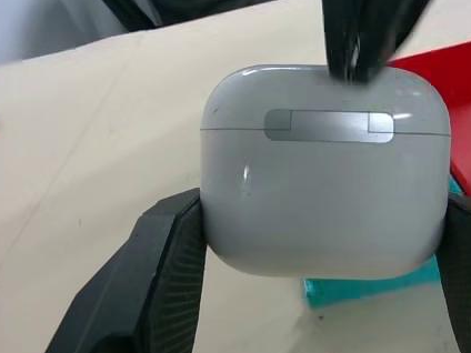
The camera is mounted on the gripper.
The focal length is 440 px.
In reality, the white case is 5.2 centimetres wide.
